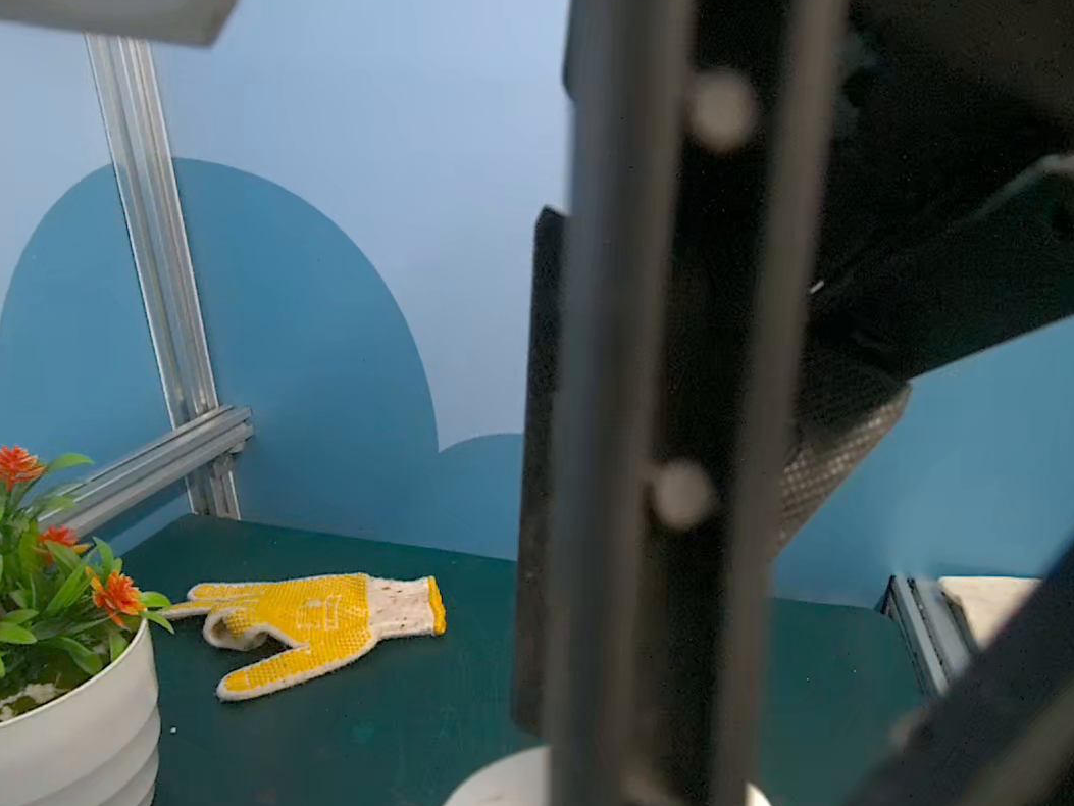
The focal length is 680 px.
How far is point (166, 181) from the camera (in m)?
0.61
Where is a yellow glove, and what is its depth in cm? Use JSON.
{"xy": [323, 621], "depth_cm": 55.5}
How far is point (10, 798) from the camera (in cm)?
32.6
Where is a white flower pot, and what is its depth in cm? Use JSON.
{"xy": [14, 754], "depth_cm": 31.6}
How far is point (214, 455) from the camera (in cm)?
68.2
